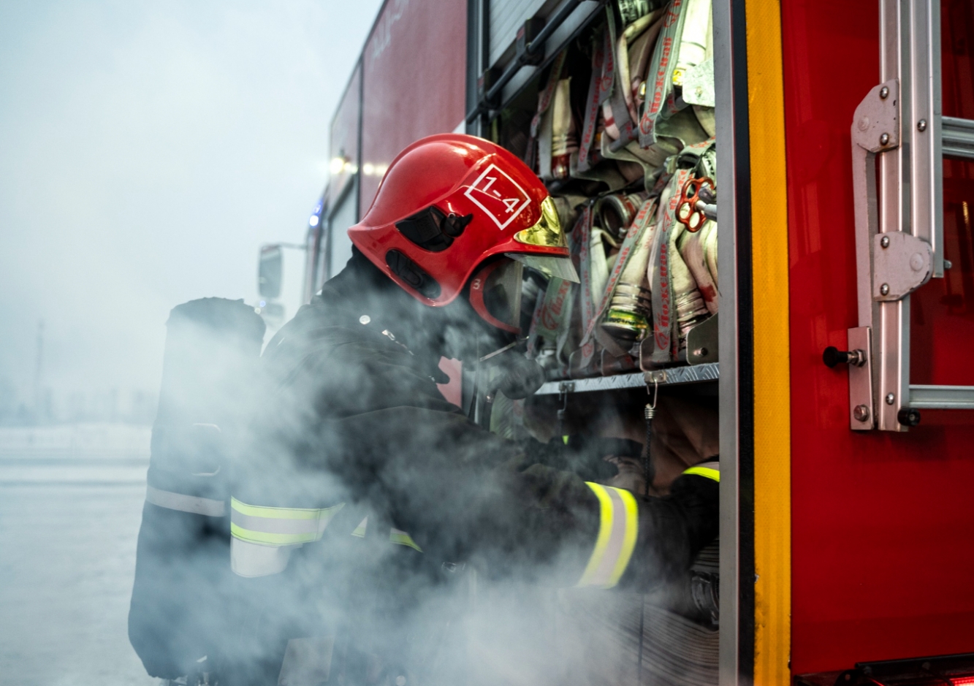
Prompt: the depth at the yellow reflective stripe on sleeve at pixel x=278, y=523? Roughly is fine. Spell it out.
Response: One hundred nine centimetres

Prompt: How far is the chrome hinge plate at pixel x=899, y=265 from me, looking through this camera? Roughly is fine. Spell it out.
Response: Eighty-six centimetres

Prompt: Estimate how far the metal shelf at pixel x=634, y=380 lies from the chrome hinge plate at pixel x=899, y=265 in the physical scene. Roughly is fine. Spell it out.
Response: Fifty-five centimetres

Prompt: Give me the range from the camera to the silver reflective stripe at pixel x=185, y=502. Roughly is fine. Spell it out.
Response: One hundred twenty-six centimetres

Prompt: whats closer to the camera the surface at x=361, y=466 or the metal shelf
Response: The surface at x=361, y=466

